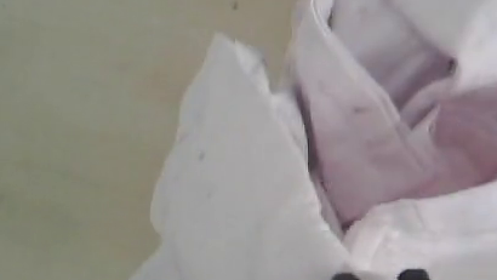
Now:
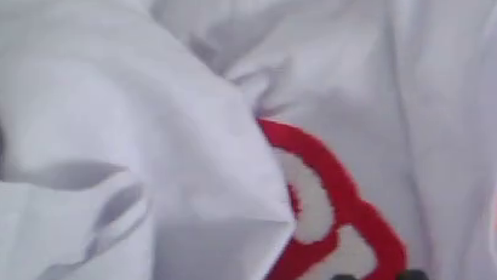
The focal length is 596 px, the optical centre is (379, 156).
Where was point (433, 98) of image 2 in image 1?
out of view
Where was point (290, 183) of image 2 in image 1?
out of view
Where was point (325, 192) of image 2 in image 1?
out of view
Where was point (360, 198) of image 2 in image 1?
out of view
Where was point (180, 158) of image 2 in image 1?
out of view
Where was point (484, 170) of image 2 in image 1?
out of view
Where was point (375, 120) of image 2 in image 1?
out of view
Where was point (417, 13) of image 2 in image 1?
out of view
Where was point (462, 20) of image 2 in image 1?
out of view
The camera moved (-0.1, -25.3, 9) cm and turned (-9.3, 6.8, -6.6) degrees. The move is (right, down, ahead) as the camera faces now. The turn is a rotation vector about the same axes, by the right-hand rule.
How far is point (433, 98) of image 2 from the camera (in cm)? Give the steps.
In image 1: out of view, so can't triangulate
Depth by eye: about 25.2 cm
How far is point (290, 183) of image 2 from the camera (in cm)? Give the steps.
In image 1: out of view, so can't triangulate
Depth by eye: about 25.6 cm
